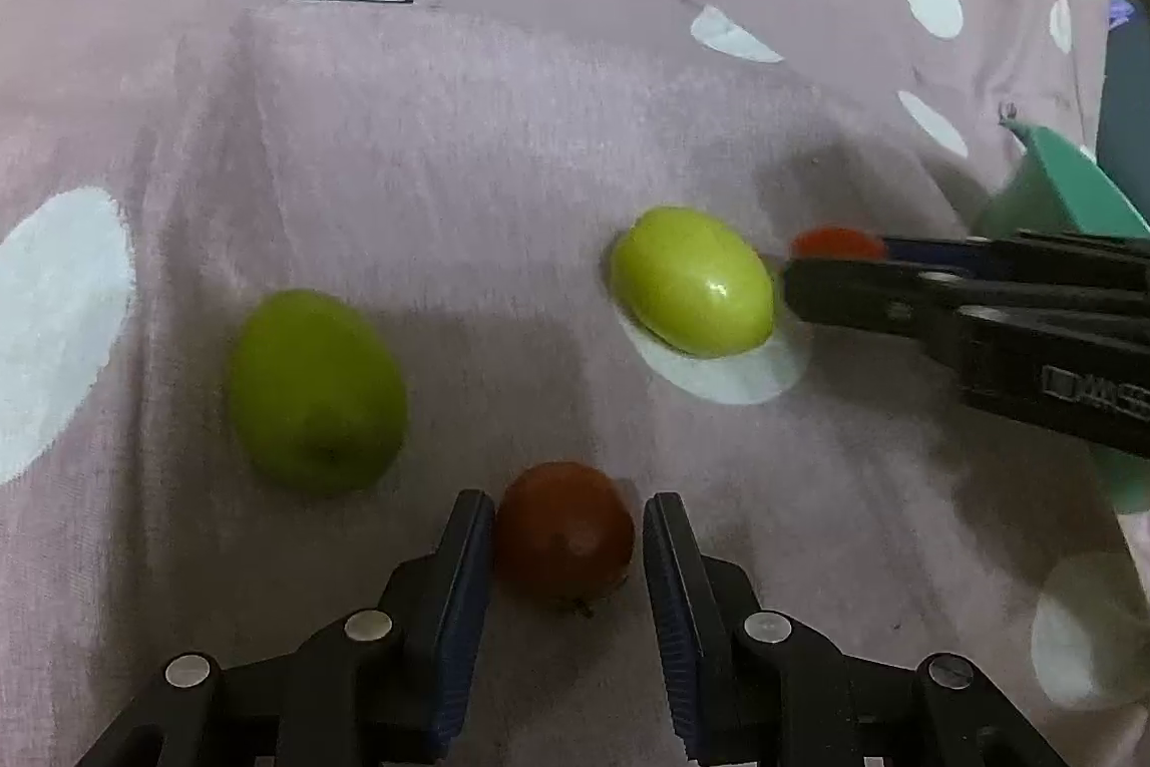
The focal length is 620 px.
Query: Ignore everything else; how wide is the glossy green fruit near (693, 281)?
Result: About 0.047 metres.
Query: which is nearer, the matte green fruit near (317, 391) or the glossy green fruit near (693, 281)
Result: The matte green fruit.
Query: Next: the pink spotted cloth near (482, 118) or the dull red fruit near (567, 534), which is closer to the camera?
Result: The dull red fruit.
